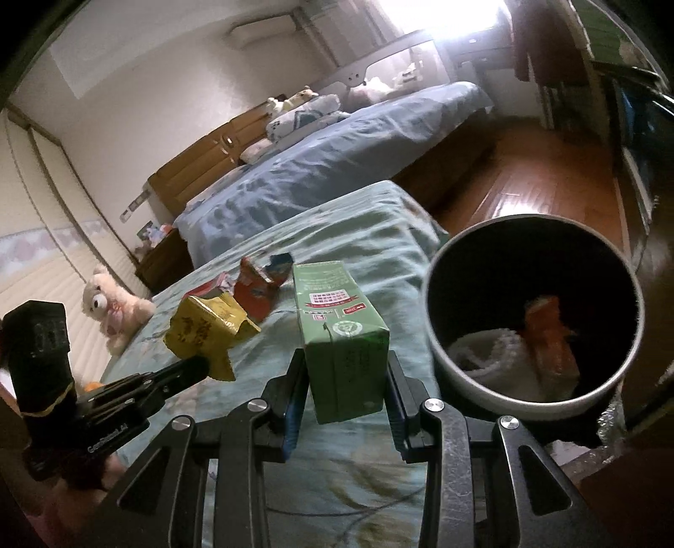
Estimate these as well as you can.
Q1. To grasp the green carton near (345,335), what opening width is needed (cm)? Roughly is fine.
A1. Around 3 centimetres

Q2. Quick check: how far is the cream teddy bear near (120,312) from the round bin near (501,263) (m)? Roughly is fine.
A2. Around 0.75 metres

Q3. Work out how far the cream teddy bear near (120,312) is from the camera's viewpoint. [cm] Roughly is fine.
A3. Around 46 centimetres

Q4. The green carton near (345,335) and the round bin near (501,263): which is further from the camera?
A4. The round bin

